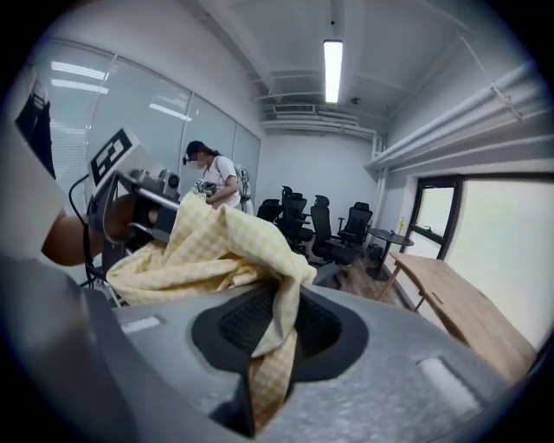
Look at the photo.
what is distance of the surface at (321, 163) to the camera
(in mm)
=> 3286mm
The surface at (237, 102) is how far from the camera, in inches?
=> 84.1in
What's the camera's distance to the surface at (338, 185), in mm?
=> 3254mm
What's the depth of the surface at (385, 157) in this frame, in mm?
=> 1951mm
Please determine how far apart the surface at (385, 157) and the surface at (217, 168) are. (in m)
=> 2.813m
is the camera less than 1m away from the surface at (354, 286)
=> no
